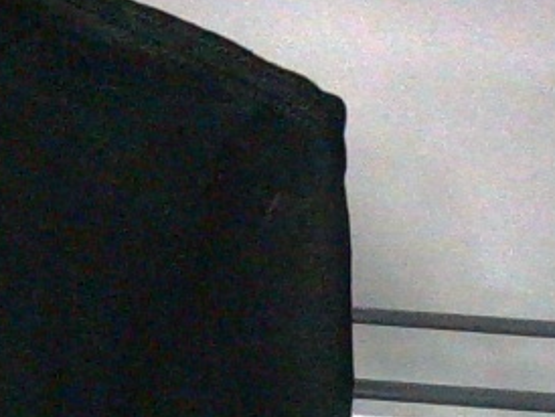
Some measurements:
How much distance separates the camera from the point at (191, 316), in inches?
I'd estimate 9.7in.

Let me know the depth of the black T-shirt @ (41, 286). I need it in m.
The depth is 0.246m.

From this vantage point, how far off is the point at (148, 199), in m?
0.237m.

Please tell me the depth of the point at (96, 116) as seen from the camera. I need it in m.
Estimated at 0.231m.

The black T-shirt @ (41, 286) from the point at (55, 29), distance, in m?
Roughly 0.077m in a straight line.

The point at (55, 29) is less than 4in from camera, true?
no

